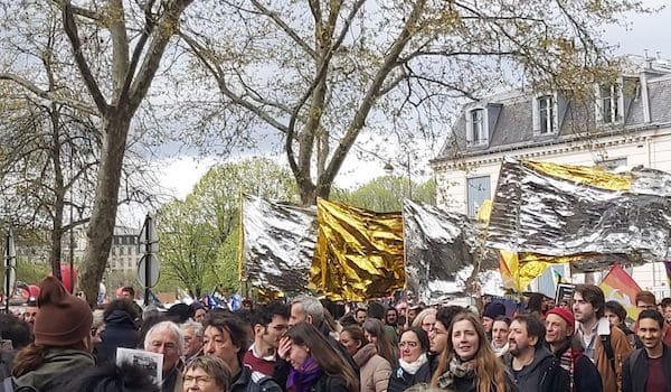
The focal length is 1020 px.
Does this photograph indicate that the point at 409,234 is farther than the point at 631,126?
No

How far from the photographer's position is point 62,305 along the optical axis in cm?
506

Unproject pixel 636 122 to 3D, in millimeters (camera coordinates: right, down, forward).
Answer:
(12689, -3084, 43125)

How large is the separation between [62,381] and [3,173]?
1681 centimetres

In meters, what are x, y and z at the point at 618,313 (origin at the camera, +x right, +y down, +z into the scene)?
(2.77, 1.14, 10.02)

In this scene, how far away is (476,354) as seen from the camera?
20.5 feet

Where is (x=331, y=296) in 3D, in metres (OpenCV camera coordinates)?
(-0.05, 1.37, 14.06)

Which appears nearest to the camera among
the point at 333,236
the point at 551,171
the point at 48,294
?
the point at 48,294

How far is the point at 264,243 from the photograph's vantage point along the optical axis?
14.8 meters

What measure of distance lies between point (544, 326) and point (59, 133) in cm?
1762

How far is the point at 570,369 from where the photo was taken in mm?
7309

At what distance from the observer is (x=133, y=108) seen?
16453 millimetres

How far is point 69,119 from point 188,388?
18616mm

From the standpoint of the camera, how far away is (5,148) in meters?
21.8

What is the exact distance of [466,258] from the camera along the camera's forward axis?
515 inches

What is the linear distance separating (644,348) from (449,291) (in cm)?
452

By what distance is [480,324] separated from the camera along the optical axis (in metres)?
6.37

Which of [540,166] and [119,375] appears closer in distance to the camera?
[119,375]

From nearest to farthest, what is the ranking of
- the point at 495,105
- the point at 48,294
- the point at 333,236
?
the point at 48,294 → the point at 333,236 → the point at 495,105

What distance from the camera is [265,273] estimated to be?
1468cm

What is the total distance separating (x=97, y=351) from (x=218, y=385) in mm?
3501

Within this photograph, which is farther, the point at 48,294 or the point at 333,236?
the point at 333,236

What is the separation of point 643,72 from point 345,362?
39074 mm
